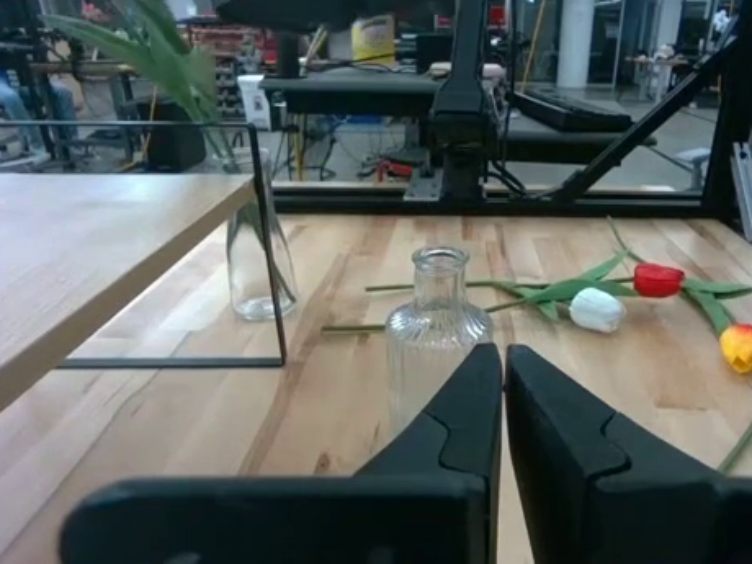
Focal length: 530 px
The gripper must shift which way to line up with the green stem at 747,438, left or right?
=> right
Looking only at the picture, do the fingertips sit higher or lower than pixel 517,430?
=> higher
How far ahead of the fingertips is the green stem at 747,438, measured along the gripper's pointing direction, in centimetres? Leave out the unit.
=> 17.5
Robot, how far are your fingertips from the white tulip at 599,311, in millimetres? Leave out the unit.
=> 341
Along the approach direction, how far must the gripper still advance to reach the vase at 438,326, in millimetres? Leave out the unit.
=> 143
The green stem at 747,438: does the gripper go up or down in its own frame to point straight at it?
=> down
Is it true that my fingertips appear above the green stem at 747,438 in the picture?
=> yes
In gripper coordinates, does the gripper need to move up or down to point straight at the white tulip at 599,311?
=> down
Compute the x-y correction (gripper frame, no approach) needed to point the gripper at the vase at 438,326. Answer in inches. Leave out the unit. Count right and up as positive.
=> (-0.8, -2.3)
